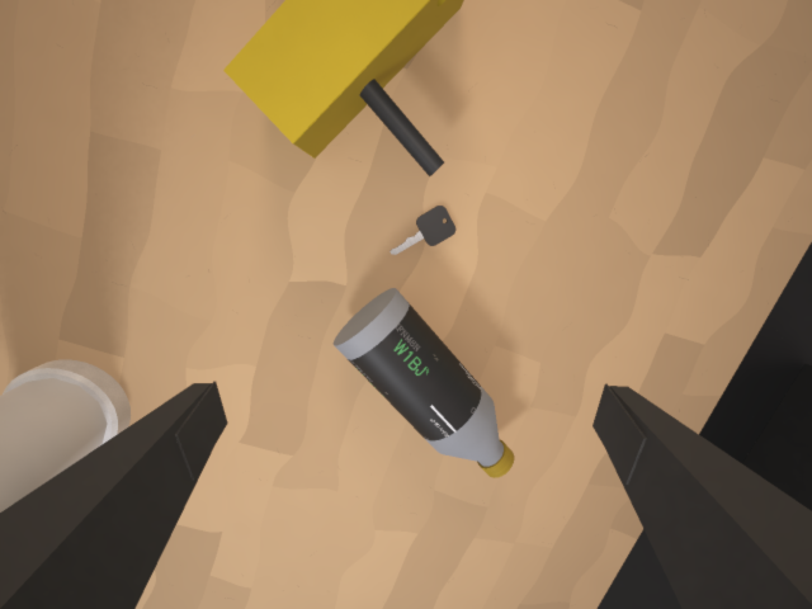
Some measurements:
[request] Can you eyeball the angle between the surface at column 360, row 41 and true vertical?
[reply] around 90 deg
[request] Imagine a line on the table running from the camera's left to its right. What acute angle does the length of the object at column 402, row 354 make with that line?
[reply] around 50 deg
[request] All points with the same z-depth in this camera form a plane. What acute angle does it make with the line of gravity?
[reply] around 74 deg
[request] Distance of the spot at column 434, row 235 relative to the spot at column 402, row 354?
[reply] around 103 millimeters
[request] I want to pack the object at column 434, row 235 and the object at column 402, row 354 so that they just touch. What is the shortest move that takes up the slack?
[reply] around 29 millimeters
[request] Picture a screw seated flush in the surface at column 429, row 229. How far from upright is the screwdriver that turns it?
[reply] around 0 deg
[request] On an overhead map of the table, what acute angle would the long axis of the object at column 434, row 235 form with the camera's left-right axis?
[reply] around 30 deg
